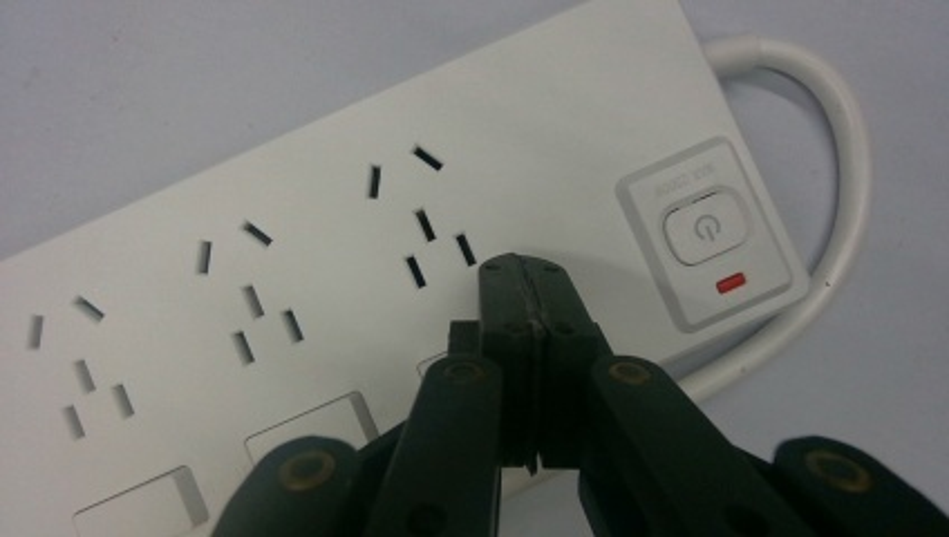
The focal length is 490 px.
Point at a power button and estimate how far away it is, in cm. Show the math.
Location: (706, 227)
Endpoints: (669, 245), (742, 211)
Span in pixels = √((742 − 669)² + (245 − 211)²) = 81 px
True span ≈ 1.8 cm
Depth = focal length × true span ÷ span in pixels = 490 × 1.8 ÷ 81 = 10.9 cm
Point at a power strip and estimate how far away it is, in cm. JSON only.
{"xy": [224, 321], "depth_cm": 11.4}
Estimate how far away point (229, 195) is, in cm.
11.5
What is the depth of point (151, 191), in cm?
14.0
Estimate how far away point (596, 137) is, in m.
0.11
